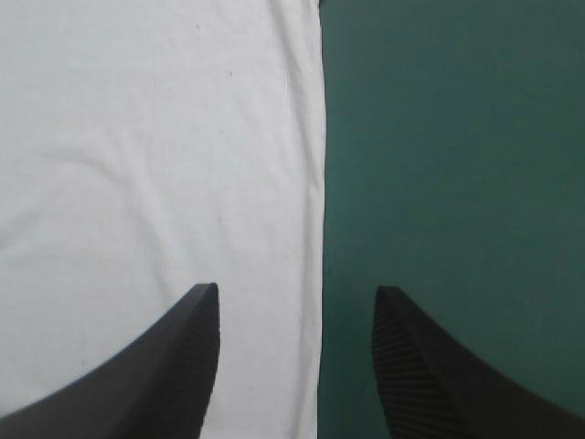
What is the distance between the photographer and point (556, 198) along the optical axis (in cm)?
34.5

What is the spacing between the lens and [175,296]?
34.5cm

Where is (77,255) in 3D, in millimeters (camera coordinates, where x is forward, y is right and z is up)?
(357, -168, -45)

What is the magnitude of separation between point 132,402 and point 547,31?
0.418 meters

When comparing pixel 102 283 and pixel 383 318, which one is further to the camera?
pixel 102 283

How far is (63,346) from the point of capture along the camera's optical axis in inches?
13.57

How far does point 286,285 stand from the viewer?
342mm

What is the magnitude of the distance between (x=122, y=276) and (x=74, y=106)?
0.152 meters

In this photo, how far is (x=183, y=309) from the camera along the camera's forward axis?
101mm

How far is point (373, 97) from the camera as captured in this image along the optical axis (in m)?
0.372

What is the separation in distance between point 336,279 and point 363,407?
3.59 inches

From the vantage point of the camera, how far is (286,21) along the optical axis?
1.280 feet

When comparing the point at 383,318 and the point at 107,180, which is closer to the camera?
the point at 383,318

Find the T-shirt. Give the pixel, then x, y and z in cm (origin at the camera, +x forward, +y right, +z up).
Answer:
[156,155], at (37.2, -11.1, 3.5)

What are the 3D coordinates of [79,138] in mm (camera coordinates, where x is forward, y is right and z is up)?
(380, -177, 50)

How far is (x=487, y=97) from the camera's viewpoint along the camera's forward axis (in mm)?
365

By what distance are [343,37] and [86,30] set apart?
0.738 ft
